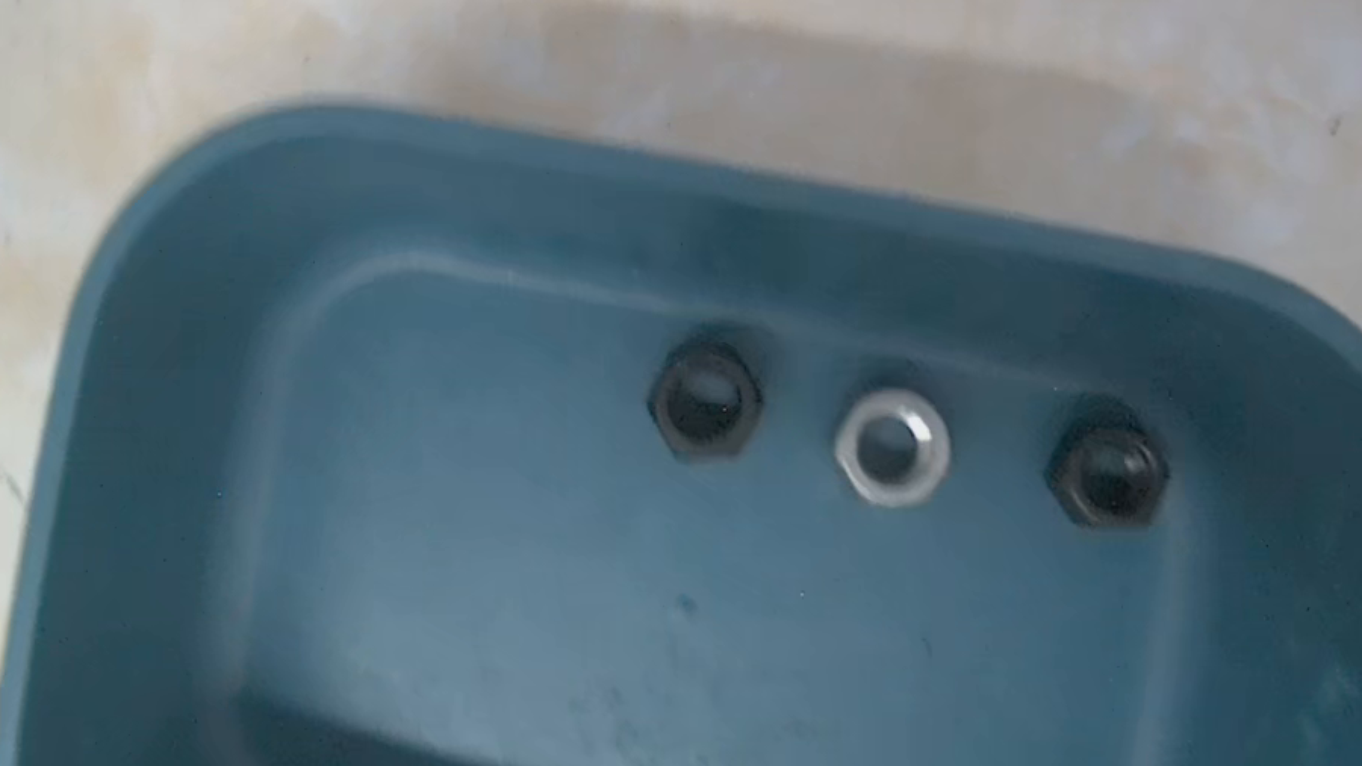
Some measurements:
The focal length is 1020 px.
- Width of the black nut at [701, 403] please. I need it in inches.
- Around 1.0 in across.
- Depth estimate for the black nut at [701, 403], please. I need it in inches.
- It's roughly 9.2 in from the lens.
